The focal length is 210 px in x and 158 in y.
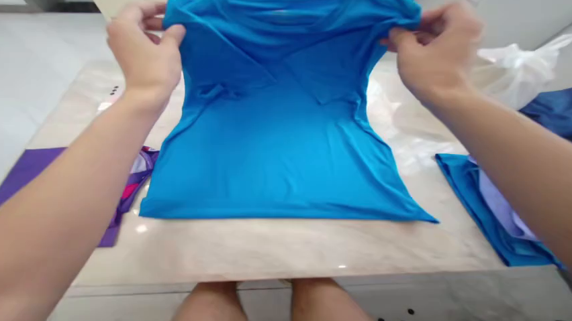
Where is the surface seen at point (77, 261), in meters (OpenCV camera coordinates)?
(-0.197, 0.128, 0.172)

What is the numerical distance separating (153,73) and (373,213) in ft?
1.364

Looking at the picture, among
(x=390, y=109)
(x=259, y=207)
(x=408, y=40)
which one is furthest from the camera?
(x=390, y=109)

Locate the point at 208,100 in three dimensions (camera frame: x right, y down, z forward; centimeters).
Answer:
(-16.5, -16.7, 42.3)

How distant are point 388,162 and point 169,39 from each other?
45.1 cm

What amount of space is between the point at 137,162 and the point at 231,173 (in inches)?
7.23

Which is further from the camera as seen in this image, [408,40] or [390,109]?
[390,109]

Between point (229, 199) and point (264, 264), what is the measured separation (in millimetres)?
140

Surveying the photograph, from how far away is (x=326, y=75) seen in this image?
0.430 m

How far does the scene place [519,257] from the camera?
0.373 m

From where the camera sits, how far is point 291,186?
0.388m

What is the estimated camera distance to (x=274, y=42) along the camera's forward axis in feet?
1.077

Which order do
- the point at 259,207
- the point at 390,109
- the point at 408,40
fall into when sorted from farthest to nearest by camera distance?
the point at 390,109 → the point at 259,207 → the point at 408,40

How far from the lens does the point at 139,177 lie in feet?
1.131

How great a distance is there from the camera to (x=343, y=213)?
37.5 centimetres

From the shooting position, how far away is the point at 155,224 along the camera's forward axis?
316 mm

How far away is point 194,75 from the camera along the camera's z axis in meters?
0.367

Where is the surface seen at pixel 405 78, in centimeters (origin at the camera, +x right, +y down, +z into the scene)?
(14.2, -13.3, 27.6)

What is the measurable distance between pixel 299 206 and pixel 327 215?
52 mm

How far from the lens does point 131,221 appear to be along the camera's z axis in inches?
12.34

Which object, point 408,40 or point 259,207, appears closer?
point 408,40

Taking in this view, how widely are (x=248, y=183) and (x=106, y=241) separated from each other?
0.250m
